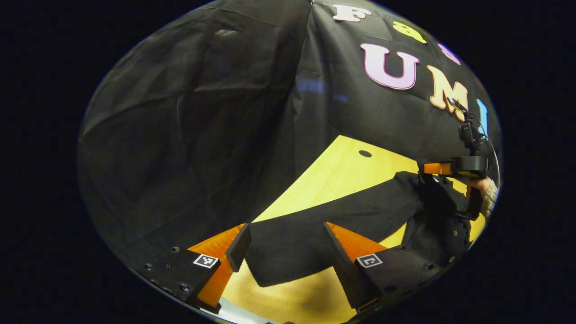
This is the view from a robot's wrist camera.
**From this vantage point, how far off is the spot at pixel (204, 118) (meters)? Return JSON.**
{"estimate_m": 0.31}

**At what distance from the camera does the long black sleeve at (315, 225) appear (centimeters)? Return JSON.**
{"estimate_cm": 21}

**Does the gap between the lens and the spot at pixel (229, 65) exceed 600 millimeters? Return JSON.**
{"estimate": false}

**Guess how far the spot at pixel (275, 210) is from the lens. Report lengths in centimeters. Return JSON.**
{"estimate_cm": 24}

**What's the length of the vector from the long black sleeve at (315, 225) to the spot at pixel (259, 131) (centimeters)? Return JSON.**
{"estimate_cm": 46}

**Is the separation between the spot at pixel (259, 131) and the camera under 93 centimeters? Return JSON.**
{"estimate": true}

